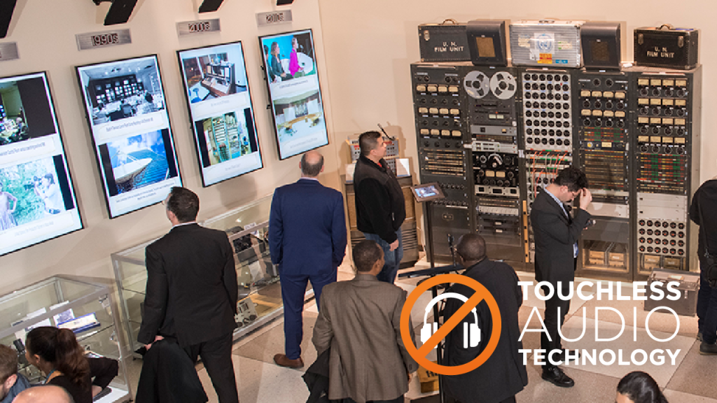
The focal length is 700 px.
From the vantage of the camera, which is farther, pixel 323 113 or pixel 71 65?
pixel 323 113

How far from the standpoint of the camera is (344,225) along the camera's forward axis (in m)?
4.97

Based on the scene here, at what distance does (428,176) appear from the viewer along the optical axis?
6918 mm

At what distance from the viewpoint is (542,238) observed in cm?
444

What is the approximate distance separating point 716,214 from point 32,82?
4.70 m

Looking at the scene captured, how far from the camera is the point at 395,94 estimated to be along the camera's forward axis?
7.28 meters

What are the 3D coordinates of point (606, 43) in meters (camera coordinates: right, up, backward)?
(2.00, 1.28, -5.64)

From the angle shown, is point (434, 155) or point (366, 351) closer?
point (366, 351)

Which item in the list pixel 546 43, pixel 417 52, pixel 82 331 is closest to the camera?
pixel 82 331

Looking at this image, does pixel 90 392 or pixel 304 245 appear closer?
pixel 90 392

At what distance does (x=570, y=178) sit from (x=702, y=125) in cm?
223

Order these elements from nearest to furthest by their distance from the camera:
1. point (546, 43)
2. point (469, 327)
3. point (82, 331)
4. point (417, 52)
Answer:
point (469, 327) → point (82, 331) → point (546, 43) → point (417, 52)

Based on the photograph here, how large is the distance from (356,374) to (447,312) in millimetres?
569

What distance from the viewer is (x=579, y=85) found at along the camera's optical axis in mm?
5914

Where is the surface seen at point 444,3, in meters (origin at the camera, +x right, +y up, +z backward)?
(0.84, 1.92, -6.73)

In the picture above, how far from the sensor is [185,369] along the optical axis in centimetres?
404

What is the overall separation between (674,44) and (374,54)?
295 centimetres

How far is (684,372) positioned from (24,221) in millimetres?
4645

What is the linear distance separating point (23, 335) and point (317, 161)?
7.38ft

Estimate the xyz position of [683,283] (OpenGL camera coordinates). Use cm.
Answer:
(262, -66, -562)

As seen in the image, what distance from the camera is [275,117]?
6676mm

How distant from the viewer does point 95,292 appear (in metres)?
4.68

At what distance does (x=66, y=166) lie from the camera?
16.5 ft
